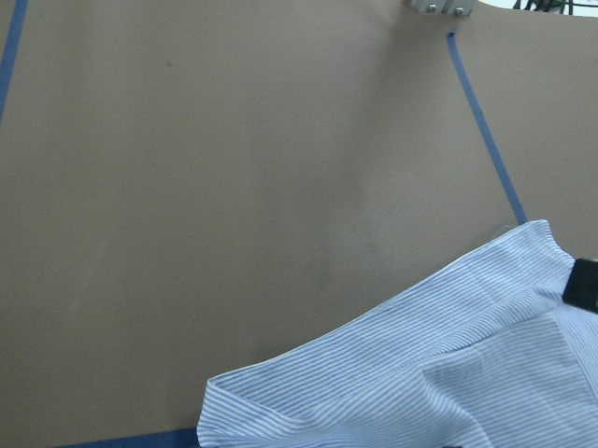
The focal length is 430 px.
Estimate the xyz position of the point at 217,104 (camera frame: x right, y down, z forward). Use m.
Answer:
(-0.066, -0.099, 0.350)

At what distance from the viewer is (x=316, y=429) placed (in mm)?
232

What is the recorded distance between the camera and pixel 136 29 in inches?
14.62

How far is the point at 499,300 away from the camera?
0.309 meters

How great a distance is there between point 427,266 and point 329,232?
0.247 feet

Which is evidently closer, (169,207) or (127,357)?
(127,357)

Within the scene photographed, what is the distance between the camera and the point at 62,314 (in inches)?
9.97

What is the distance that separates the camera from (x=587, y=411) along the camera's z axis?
0.279m

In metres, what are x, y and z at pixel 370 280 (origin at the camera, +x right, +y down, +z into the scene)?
(0.049, 0.037, 0.301)

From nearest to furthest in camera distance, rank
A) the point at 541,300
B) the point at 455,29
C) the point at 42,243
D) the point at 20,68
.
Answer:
the point at 42,243
the point at 541,300
the point at 20,68
the point at 455,29

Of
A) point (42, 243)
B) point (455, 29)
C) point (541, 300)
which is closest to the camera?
point (42, 243)

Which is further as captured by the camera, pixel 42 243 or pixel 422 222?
pixel 422 222

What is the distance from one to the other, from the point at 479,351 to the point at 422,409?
0.200 ft

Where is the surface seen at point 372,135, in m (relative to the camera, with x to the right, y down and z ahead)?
(0.061, -0.076, 0.365)

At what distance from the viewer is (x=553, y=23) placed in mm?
499

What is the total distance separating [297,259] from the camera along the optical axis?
11.74 inches

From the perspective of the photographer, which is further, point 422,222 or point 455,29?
point 455,29

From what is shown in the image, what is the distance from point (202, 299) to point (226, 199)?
7.5cm

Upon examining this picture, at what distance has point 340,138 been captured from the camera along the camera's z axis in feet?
1.172

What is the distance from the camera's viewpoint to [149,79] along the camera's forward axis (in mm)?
348

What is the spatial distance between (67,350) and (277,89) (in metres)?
0.252

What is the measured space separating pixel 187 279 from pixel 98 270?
5.4 centimetres

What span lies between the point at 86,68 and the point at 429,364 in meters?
0.331
